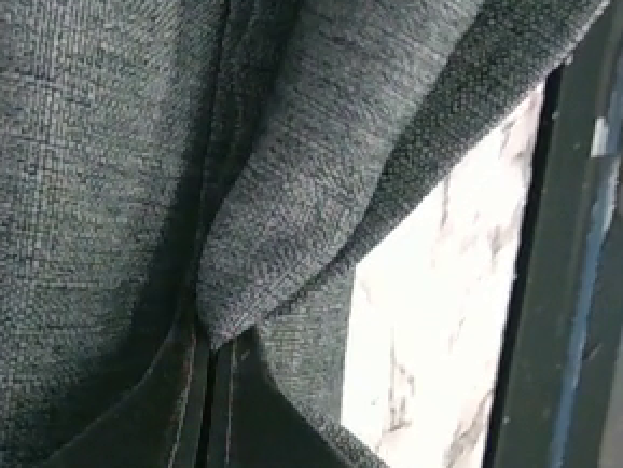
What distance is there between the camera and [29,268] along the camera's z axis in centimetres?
11.8

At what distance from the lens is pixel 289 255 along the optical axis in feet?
0.42

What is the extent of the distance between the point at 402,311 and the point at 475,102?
11.0cm

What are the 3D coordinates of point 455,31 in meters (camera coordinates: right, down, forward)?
(0.022, -0.031, 0.132)

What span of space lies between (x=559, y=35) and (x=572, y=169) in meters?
0.21

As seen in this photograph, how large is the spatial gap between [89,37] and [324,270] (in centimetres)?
5.2

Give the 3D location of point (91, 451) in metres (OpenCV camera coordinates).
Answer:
(-0.023, 0.022, 0.086)

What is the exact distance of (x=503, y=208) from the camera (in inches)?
11.34

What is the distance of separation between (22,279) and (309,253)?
0.04m

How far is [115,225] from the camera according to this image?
0.13m

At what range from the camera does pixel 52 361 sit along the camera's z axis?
0.409 feet

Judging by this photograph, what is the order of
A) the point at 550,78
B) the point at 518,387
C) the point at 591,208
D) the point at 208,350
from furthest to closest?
the point at 591,208 → the point at 518,387 → the point at 550,78 → the point at 208,350

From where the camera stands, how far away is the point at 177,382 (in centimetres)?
10.9

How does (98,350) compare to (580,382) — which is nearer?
(98,350)

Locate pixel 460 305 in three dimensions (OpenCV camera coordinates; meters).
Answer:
(0.047, 0.023, 0.273)

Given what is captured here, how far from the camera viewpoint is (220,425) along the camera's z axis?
0.308 feet

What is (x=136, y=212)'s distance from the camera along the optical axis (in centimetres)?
13.3

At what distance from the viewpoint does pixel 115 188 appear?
0.420 ft

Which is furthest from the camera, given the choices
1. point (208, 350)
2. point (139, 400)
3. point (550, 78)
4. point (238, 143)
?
point (550, 78)

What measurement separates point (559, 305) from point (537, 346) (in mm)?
23

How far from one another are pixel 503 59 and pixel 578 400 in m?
0.28

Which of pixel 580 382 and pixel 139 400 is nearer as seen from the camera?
pixel 139 400

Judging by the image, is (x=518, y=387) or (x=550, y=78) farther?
(x=518, y=387)
